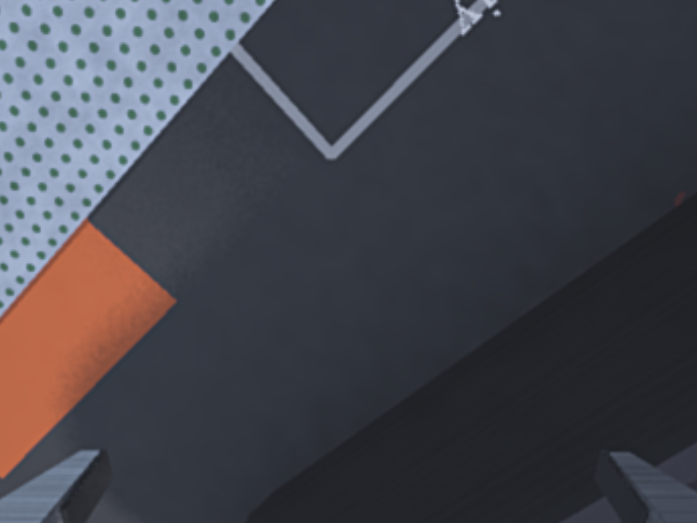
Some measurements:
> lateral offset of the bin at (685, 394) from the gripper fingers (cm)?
6.5 centimetres to the right
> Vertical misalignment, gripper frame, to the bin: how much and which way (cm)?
0.6 centimetres up
